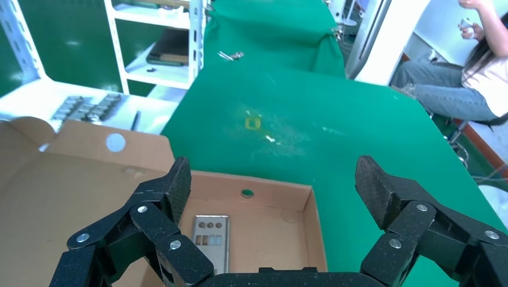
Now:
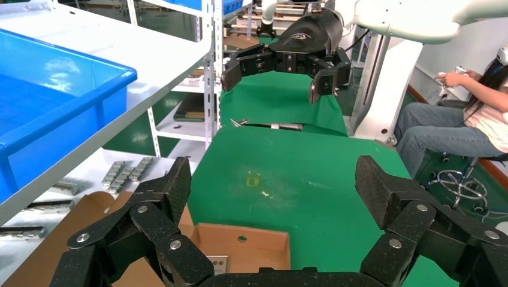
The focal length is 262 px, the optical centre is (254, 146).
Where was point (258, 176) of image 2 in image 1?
[260, 117]
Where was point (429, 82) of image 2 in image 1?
[420, 44]
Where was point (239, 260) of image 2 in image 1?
[243, 221]
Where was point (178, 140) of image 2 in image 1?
[154, 86]
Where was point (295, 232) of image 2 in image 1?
[315, 185]
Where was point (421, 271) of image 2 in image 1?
hidden
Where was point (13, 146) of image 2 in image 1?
out of view
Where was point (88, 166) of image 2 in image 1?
[32, 100]
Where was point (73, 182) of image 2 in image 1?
[9, 118]
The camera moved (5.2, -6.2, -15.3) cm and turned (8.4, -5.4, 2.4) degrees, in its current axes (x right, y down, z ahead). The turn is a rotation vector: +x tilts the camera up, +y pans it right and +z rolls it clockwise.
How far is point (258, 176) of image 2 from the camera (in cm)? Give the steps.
Match in image 1: (260, 117)
Lens distortion: small
Corrected for the turn = (260, 117) rotated by (-8.4, 5.4, -2.4) degrees = (284, 155)
Shift in x = 284 - 258 = 26 px
Pixels from centre = 284 - 254 = 30 px
Depth = (focal length * move right - pixels from centre * move ahead) / shift = (262 * 5.2 - 30 * (-15.3)) / 26 = (1362.4 - (-459)) / 26 = 1821.4 / 26 = 70.1 cm
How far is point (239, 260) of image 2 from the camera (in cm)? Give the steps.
Match in image 1: (243, 221)
Lens distortion: small
Corrected for the turn = (243, 221) rotated by (-8.4, 5.4, -2.4) degrees = (272, 265)
Shift in x = 272 - 239 = 33 px
Pixels from centre = 272 - 254 = 18 px
Depth = (focal length * move right - pixels from centre * move ahead) / shift = (262 * 5.2 - 18 * (-15.3)) / 33 = (1362.4 - (-275.4)) / 33 = 1637.8 / 33 = 49.6 cm
